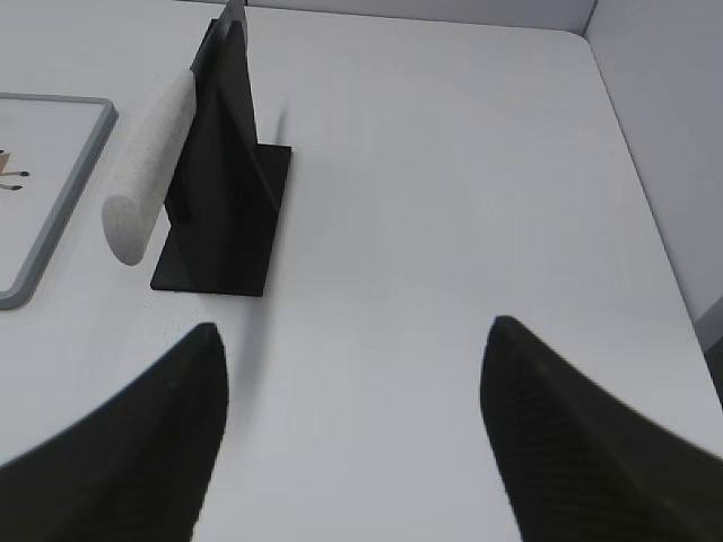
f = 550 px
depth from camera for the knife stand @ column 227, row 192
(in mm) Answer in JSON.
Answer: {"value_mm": 393}
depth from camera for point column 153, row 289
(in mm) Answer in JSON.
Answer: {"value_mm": 397}
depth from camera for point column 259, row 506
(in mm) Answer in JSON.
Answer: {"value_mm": 313}
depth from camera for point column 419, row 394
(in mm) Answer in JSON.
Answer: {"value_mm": 359}
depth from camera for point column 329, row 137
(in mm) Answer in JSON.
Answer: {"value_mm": 508}
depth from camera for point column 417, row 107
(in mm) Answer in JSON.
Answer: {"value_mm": 541}
